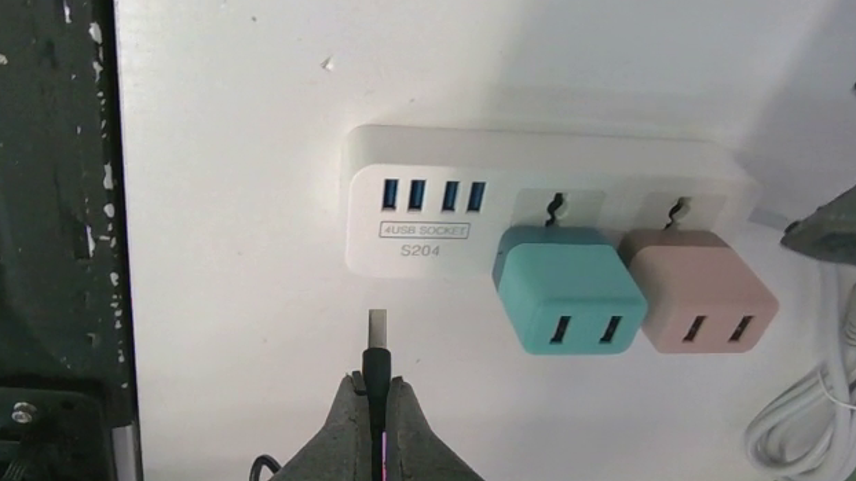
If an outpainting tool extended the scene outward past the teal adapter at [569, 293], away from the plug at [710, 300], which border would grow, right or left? left
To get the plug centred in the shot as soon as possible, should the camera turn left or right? right
